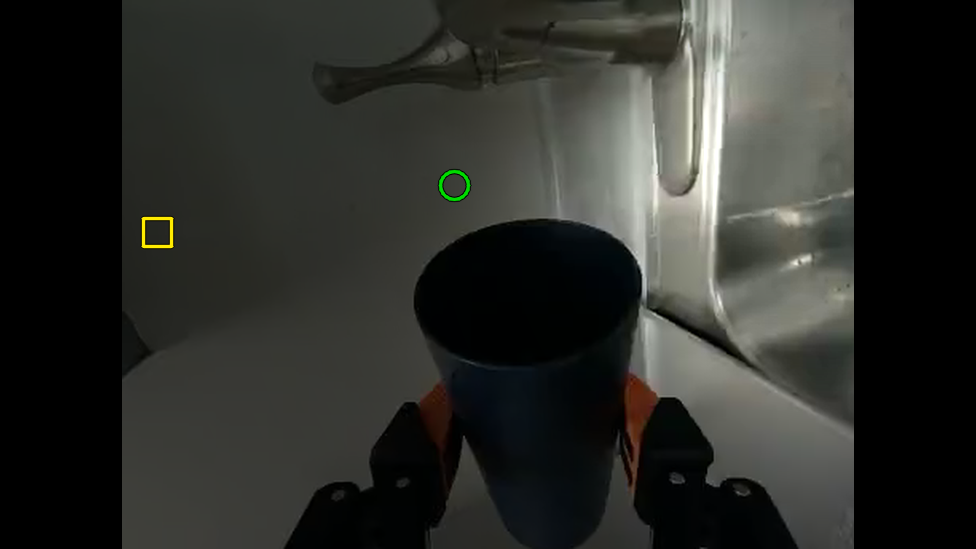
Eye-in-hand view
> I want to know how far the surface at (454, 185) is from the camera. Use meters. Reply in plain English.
0.418 meters, roughly.
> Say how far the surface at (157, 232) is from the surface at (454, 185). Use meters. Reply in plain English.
Roughly 0.268 meters in a straight line.
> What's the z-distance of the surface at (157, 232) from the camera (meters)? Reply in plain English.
Close to 0.381 meters.
